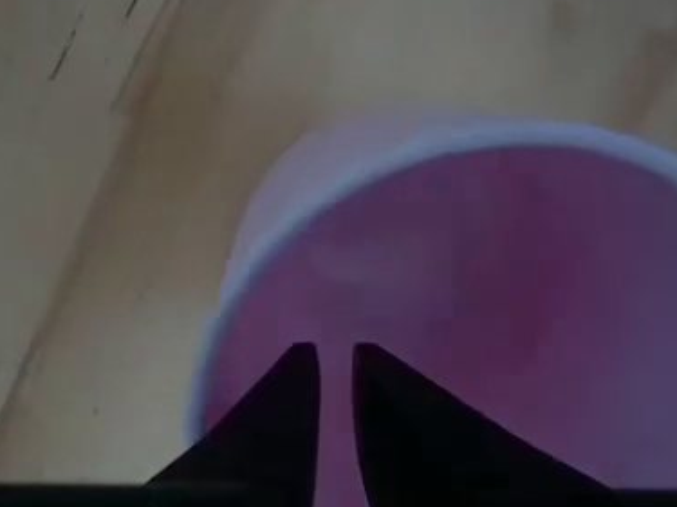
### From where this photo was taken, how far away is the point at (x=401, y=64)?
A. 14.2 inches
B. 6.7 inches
B. 6.7 inches

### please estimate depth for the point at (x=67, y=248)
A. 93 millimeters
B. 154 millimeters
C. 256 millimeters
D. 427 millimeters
B. 154 millimeters

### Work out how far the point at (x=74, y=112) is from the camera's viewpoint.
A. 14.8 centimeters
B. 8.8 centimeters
A. 14.8 centimeters

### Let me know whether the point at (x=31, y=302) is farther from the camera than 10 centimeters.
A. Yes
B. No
A. Yes

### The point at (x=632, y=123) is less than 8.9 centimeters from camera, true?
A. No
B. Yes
A. No

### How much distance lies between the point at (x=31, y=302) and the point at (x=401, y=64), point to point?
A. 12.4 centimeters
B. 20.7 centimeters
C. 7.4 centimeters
A. 12.4 centimeters

